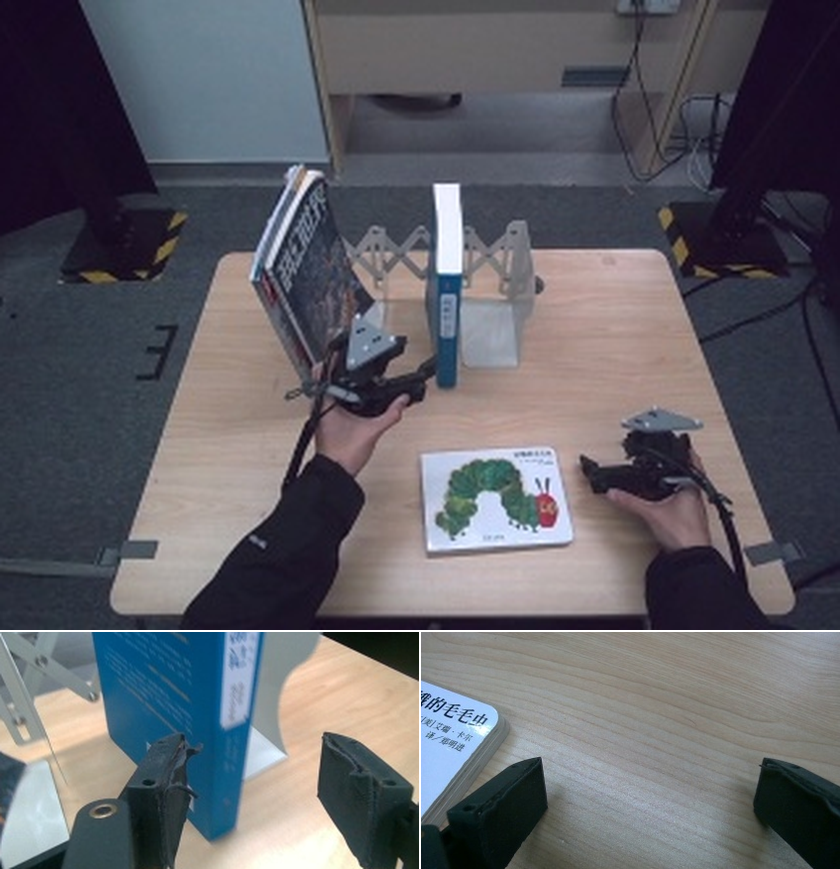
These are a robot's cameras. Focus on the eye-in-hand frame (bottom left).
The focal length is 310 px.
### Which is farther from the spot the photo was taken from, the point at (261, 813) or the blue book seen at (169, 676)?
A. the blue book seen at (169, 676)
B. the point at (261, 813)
B

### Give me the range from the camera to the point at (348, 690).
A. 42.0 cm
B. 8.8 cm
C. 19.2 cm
A

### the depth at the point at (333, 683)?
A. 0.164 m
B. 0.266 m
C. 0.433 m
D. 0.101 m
C

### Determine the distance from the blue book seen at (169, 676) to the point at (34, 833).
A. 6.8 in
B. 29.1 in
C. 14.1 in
A

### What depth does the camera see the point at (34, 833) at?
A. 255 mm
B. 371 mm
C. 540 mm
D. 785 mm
A

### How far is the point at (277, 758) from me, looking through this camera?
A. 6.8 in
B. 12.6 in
B

